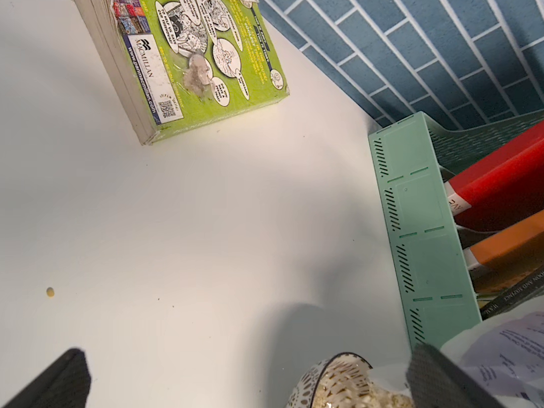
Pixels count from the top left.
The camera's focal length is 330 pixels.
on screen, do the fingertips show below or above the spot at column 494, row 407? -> The fingertips appear above the spot at column 494, row 407 in the frame.
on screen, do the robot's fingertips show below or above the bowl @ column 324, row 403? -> The robot's fingertips appear above the bowl @ column 324, row 403 in the picture.
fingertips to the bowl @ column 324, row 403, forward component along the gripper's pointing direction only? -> Close to 0.084 m.
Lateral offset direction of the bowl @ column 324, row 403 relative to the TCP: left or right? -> right
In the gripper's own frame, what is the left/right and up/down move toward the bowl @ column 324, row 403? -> Move the gripper 0.056 m right and 0.173 m down.
